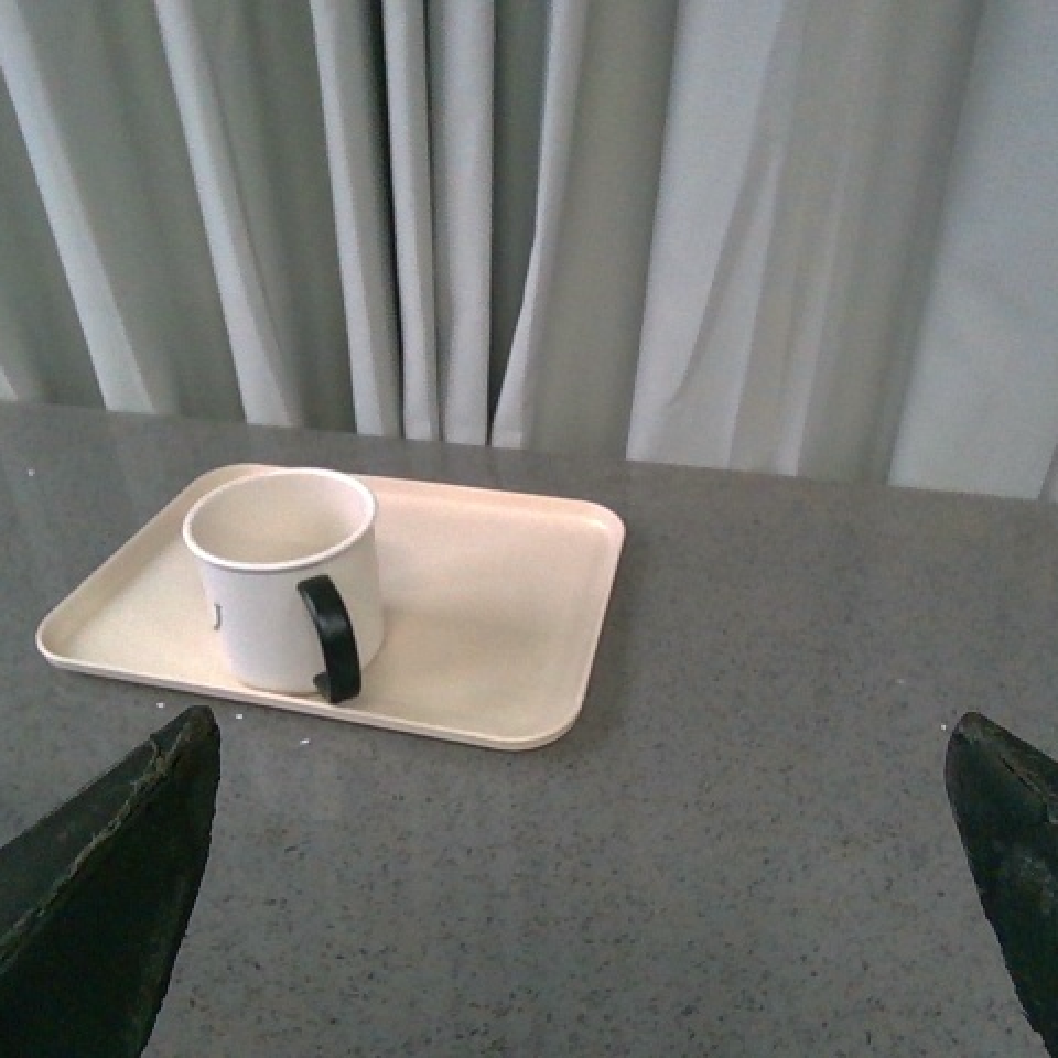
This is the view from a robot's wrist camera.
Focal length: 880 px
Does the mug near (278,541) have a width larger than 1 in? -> yes
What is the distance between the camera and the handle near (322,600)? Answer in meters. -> 0.398 m
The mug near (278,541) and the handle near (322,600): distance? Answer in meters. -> 0.099 m
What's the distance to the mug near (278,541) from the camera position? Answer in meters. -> 0.483 m
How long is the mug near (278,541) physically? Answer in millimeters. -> 119 mm
